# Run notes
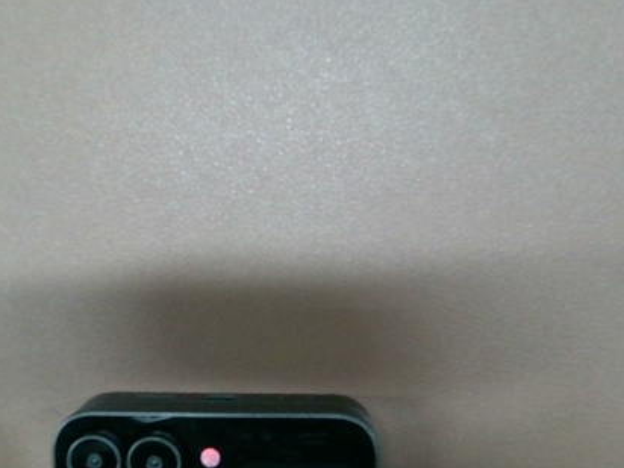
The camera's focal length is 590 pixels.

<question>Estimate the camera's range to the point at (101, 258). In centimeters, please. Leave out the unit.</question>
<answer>13.3</answer>
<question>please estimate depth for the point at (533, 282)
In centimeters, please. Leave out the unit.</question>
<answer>13.5</answer>
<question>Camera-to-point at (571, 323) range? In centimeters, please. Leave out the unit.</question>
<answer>13.6</answer>
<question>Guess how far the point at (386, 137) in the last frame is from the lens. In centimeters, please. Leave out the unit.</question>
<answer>13.4</answer>
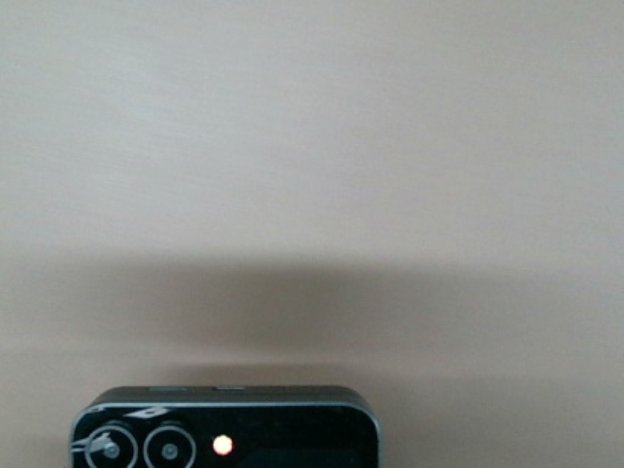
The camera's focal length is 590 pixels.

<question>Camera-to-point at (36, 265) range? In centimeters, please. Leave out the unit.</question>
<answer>19.6</answer>
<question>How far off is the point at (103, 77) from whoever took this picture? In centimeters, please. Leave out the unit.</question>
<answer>19.4</answer>
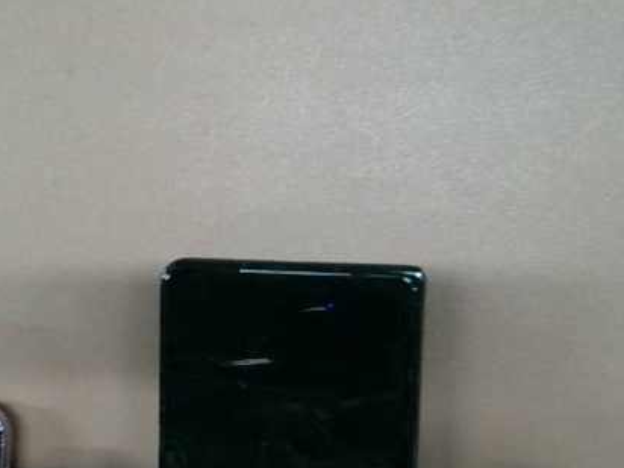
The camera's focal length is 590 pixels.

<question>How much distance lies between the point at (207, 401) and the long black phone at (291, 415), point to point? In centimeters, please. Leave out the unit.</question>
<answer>2.3</answer>
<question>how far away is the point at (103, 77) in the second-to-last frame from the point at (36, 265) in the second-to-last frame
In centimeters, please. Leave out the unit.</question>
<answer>6.8</answer>
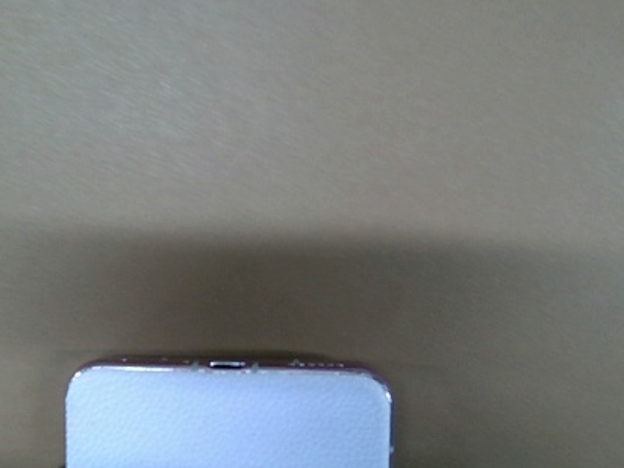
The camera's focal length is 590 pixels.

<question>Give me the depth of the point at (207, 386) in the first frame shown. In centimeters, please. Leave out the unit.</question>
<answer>13.5</answer>
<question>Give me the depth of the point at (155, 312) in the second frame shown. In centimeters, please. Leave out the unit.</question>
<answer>20.1</answer>
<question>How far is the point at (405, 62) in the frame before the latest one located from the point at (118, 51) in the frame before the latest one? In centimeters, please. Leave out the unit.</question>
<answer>7.8</answer>
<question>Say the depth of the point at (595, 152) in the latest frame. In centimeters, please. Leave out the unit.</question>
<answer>15.1</answer>
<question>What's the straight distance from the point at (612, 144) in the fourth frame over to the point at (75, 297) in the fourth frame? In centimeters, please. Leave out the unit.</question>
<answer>13.7</answer>
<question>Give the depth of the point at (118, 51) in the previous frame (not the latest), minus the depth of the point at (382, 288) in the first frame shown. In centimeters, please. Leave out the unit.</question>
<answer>2.7</answer>
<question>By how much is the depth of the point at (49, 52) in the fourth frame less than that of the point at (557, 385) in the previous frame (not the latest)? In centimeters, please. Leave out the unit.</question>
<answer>2.8</answer>
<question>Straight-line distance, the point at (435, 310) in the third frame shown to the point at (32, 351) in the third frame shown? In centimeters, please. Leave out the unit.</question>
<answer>11.8</answer>
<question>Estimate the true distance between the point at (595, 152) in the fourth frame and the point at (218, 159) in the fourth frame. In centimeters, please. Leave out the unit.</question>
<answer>9.3</answer>
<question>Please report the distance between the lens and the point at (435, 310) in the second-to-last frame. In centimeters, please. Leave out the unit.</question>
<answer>16.2</answer>
